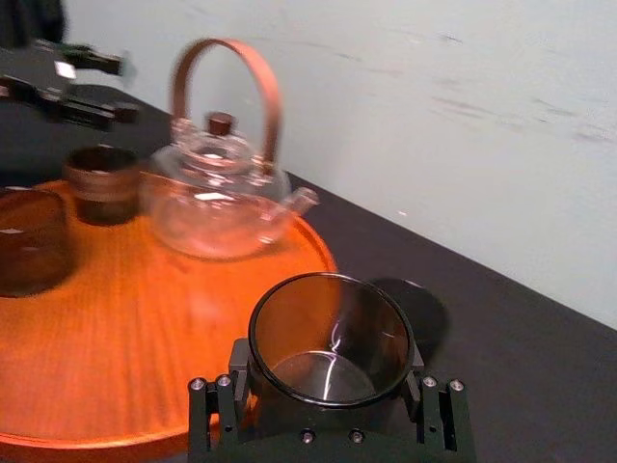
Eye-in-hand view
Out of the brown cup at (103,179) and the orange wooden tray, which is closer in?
That's the orange wooden tray.
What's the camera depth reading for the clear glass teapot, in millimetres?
326 millimetres.
